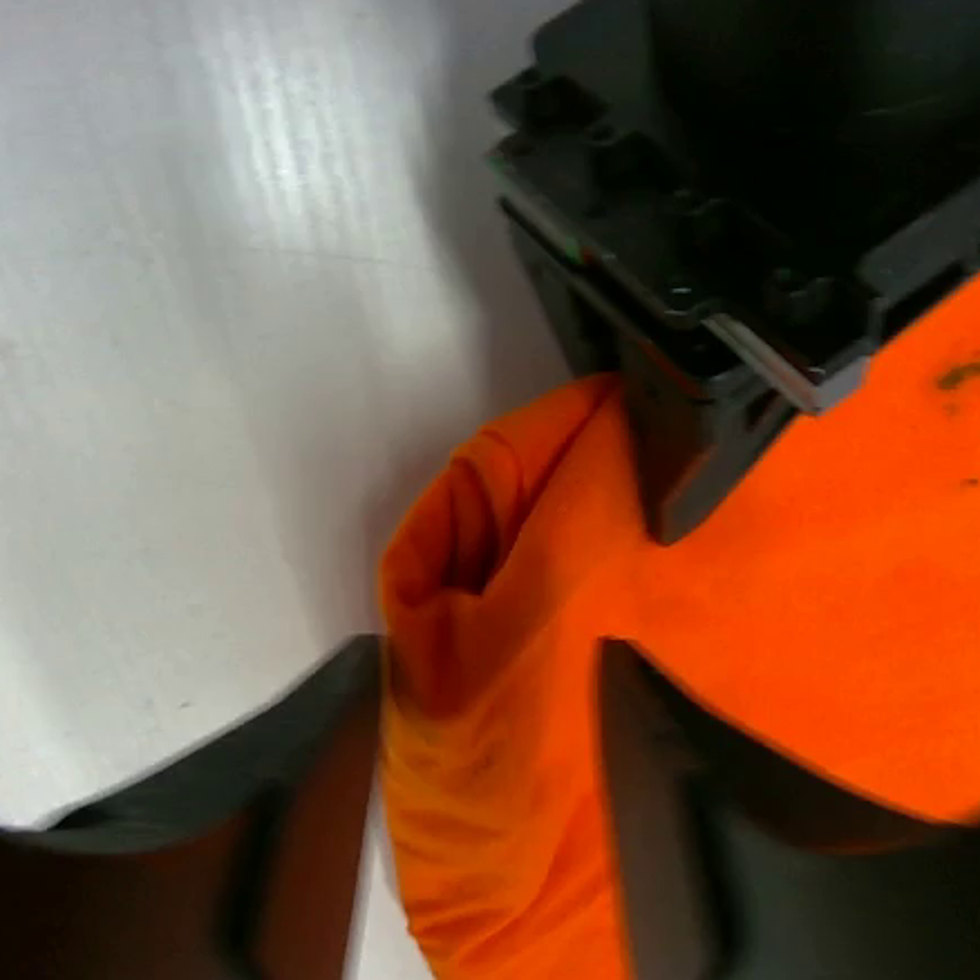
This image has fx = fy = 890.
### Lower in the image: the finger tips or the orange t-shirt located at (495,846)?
the orange t-shirt located at (495,846)

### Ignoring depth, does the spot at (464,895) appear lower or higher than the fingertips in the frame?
lower

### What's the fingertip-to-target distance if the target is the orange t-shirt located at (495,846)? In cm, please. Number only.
6.4

